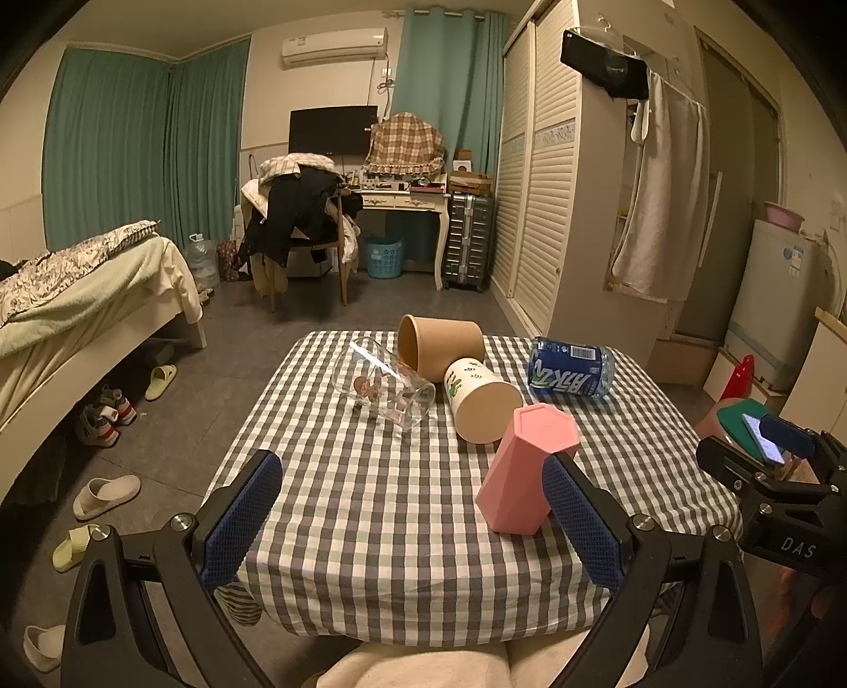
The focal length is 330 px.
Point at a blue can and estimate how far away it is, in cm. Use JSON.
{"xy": [569, 368], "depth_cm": 36.3}
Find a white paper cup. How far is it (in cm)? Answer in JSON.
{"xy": [479, 400], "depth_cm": 29.7}
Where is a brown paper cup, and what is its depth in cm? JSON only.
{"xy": [440, 344], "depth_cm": 36.3}
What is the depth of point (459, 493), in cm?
26.4
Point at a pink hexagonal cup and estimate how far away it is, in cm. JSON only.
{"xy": [524, 471], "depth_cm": 19.9}
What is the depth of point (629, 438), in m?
0.322
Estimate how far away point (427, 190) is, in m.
1.979
